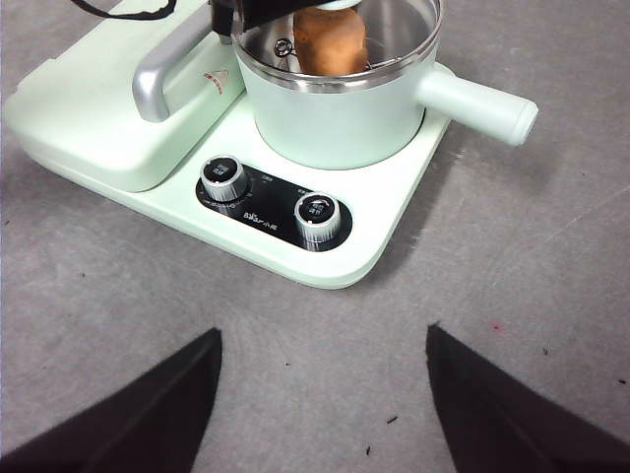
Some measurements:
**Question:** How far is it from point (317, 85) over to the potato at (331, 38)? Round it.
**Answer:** ~2 inches

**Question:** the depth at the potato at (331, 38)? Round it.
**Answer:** ~13 inches

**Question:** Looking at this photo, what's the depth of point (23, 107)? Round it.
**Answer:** ~15 inches

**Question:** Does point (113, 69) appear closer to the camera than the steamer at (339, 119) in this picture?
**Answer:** no

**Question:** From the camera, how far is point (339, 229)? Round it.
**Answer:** ~13 inches

